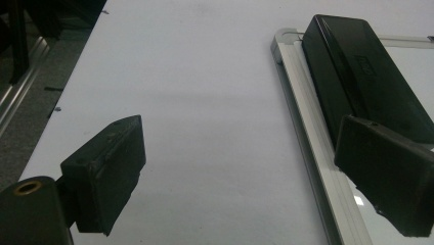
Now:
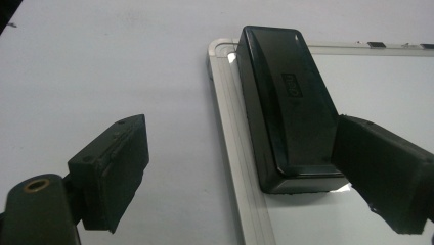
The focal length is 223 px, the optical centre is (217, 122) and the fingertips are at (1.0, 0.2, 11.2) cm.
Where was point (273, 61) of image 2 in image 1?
[345, 44]
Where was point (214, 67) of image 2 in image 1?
[283, 52]
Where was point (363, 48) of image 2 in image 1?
[424, 42]
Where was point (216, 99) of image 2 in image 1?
[288, 79]
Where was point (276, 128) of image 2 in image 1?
[357, 99]
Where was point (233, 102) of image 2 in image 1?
[303, 82]
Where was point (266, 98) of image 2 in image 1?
[344, 74]
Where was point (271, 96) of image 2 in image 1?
[348, 72]
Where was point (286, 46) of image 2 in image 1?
[355, 33]
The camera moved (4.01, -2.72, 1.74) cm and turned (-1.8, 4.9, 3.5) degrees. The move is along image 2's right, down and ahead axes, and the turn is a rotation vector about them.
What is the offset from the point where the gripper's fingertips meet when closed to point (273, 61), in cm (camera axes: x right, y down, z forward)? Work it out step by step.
In image 1: (345, 44)
Lens distortion: small
With the camera's turn undone = (345, 44) rotated by (1.8, -4.9, -3.5) degrees = (317, 33)
Shift in x = 317 - 273 = 44 px
Pixels from centre = 317 - 217 = 100 px
Depth = (focal length * move right - pixels from centre * move ahead) / shift = (223 * 4.01 - 100 * 1.74) / 44 = (894.23 - 174) / 44 = 720.23 / 44 = 16.4 cm
Right of the camera = (x - centre x) * depth / focal length = (273 - 217) * 16.4 / 223 = 4.1 cm
Down from the camera = (y - centre y) * depth / focal length = (61 - 122) * 16.4 / 223 = -4.5 cm
From the fingertips = (right, down, depth) - fingertips = (4.1, -4.5, 16.4) - (1.0, 0.2, 11.2) = (3.1, -4.7, 5.2) cm
Between the fingers? no
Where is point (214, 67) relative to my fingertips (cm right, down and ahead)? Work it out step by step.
In image 1: (283, 52)
Lens distortion: small
With the camera's turn undone = (283, 52) rotated by (1.8, -4.9, -3.5) degrees = (259, 42)
Shift in x = 259 - 214 = 45 px
Pixels from centre = 259 - 217 = 42 px
Depth = (focal length * move right - pixels from centre * move ahead) / shift = (223 * 4.01 - 42 * 1.74) / 45 = (894.23 - 73.08) / 45 = 821.15 / 45 = 18.2 cm
Right of the camera = (x - centre x) * depth / focal length = (214 - 217) * 18.2 / 223 = -0.2 cm
Down from the camera = (y - centre y) * depth / focal length = (67 - 122) * 18.2 / 223 = -4.5 cm
From the fingertips = (right, down, depth) - fingertips = (-0.2, -4.5, 18.2) - (1.0, 0.2, 11.2) = (-1.2, -4.7, 7.0) cm
Between the fingers? no
